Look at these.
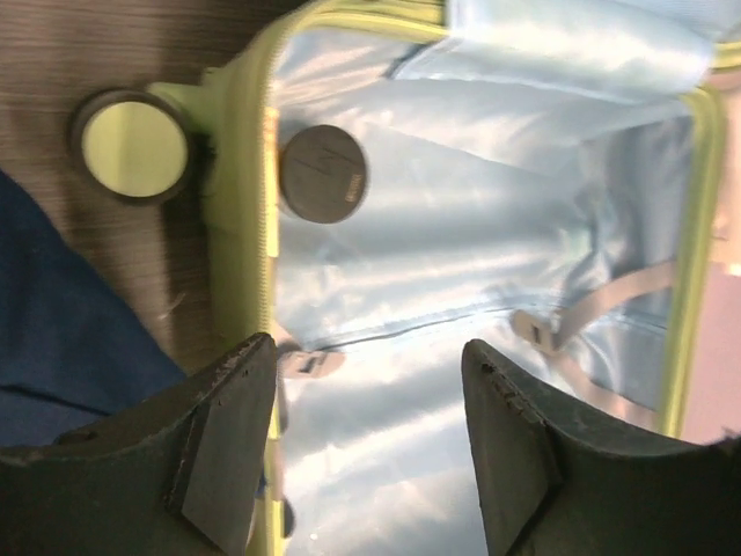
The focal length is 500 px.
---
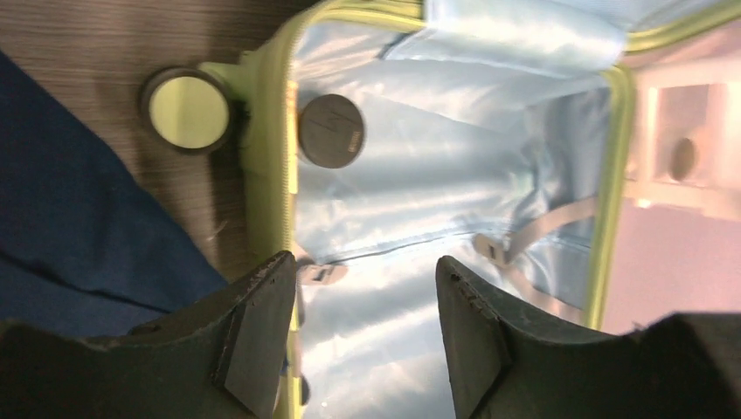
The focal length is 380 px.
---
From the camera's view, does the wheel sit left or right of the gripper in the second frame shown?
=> left
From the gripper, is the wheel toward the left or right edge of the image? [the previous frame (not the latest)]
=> left
